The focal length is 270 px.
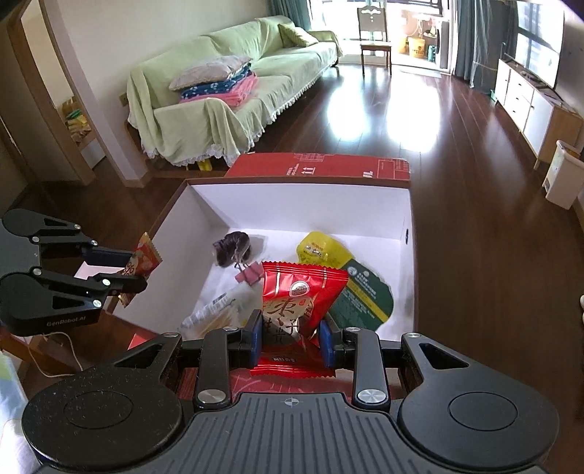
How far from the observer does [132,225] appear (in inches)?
63.96

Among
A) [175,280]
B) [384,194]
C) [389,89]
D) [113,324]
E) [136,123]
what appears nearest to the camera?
[384,194]

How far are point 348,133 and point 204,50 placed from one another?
1.362m

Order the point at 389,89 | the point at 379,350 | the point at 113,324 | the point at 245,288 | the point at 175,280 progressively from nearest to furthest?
the point at 379,350 → the point at 245,288 → the point at 175,280 → the point at 113,324 → the point at 389,89

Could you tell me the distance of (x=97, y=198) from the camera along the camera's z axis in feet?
6.508

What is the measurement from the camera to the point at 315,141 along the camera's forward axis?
186.0cm

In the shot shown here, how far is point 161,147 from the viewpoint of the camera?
4.989 ft

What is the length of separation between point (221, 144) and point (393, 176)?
4.036 feet

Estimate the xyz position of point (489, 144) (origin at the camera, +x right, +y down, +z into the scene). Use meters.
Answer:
(1.583, -0.866, 1.632)

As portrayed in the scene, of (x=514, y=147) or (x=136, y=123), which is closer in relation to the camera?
(x=136, y=123)

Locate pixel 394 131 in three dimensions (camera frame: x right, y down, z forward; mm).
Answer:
(788, -919, 1834)

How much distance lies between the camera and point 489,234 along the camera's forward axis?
115.6 cm

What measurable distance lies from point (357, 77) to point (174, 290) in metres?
3.305

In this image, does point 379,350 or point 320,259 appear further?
point 320,259

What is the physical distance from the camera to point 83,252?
0.193 meters

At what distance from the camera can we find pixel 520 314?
0.877 metres

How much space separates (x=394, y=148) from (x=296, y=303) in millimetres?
1866

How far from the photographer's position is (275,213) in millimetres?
424

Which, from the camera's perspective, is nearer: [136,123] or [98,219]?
[136,123]

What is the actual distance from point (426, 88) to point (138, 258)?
3.325 meters

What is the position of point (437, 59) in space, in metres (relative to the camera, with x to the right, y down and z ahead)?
(2.186, -2.875, 2.875)

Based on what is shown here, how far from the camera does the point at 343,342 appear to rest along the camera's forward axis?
9.9 cm

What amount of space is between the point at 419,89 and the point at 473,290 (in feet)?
8.077
